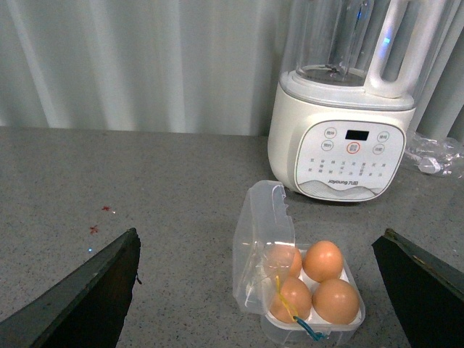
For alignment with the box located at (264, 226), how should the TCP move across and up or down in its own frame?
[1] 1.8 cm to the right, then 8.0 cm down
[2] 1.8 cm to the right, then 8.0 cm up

[1] 1.8 cm to the right, then 8.0 cm down

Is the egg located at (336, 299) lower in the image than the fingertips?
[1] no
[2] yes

[2] yes

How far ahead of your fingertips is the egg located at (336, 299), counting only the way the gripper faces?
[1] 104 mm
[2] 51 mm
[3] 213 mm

[1] 104 mm

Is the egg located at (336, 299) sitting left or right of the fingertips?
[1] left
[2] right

[2] right

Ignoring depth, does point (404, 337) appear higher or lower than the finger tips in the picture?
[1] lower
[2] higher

[1] lower

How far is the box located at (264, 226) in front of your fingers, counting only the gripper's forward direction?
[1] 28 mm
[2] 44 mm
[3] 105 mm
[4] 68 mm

[3] 105 mm

